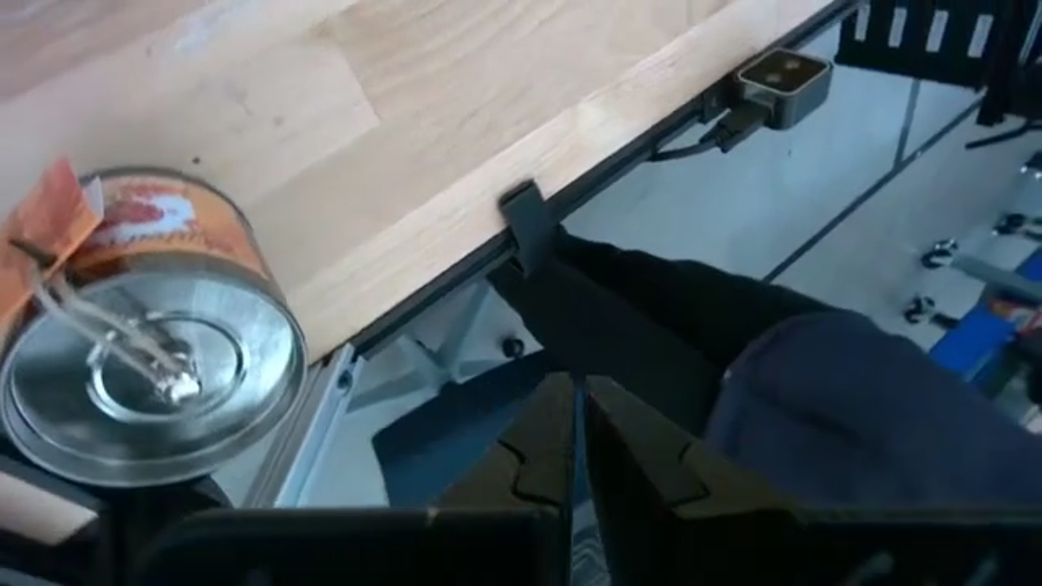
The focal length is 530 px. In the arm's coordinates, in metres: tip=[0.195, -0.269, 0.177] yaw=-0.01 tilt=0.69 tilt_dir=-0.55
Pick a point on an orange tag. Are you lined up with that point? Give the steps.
Orange tag: at (56, 217)
Going straight down, the gripper lands at: (304, 125)
Offset right in the image: about -0.083 m
Offset up in the image: about 0.013 m (measured parallel to the ground, though from here the point appears below the landing spot)
Image right, in the arm's axes = (cos(yaw), sin(yaw)) = (cos(-0.01), sin(-0.01)) = (1.000, -0.010)
Image up, in the arm's axes = (-sin(yaw), cos(yaw)) = (0.010, 1.000)
Move = offset right * image right + offset up * image up = -0.083 * (1.000, -0.010) + 0.013 * (0.010, 1.000) = (-0.083, 0.014) m
New position = tip + move = (0.195, -0.269) + (-0.083, 0.014) = (0.112, -0.255) m
Distance to move = sqrt((-0.083)^2 + 0.014^2) = 0.084 m
Lined up (within 0.02 m)? 0.084 >= 0.02, so no
